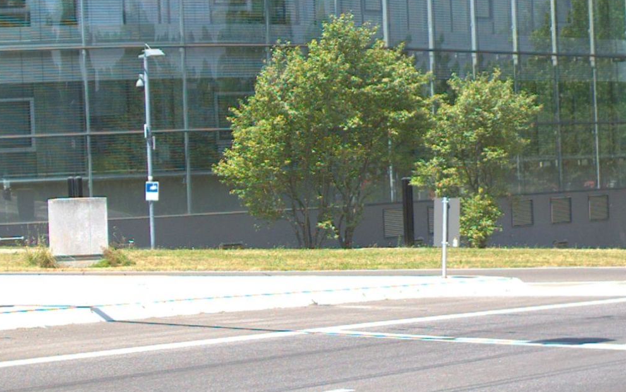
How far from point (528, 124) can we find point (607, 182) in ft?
50.2

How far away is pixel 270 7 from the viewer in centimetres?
5764

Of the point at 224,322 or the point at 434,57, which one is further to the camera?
the point at 434,57

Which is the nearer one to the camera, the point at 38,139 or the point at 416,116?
the point at 416,116

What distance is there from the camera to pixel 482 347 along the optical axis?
2160 cm

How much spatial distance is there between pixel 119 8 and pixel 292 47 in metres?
6.29

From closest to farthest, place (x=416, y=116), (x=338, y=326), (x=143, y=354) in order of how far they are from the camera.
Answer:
(x=143, y=354) → (x=338, y=326) → (x=416, y=116)

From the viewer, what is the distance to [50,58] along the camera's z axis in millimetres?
55210

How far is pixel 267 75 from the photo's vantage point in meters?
57.9

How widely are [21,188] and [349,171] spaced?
27.6ft

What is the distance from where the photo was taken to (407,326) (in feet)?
80.6

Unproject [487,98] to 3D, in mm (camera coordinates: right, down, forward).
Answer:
(4468, -2487, 55613)

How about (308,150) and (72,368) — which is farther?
(308,150)

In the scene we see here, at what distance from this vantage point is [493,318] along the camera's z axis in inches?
1026

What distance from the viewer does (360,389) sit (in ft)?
56.7

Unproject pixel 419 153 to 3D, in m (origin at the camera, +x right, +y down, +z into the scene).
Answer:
(2.60, -1.02, 52.63)

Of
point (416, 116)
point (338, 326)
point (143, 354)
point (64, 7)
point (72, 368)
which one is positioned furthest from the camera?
point (64, 7)

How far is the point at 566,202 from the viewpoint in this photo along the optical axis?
2734 inches

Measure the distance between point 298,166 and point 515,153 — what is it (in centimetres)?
717

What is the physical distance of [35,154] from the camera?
5525 cm

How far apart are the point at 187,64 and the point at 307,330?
109 ft

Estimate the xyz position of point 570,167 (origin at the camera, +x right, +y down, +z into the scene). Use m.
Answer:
(8.28, -0.92, 69.69)

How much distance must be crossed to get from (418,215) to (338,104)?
39.9 feet
